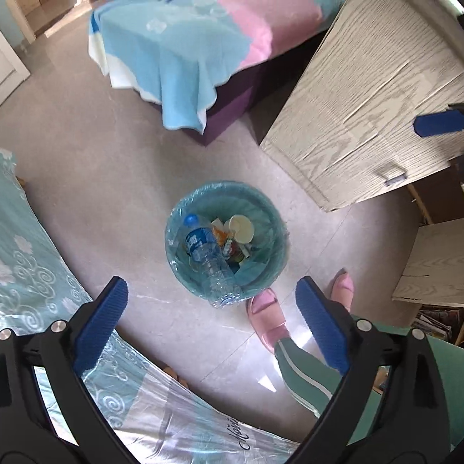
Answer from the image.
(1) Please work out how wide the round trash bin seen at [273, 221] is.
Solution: Around 0.247 m.
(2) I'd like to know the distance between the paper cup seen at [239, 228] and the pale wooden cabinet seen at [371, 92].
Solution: Around 0.459 m.
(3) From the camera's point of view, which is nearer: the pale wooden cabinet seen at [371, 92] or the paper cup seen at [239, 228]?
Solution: The pale wooden cabinet.
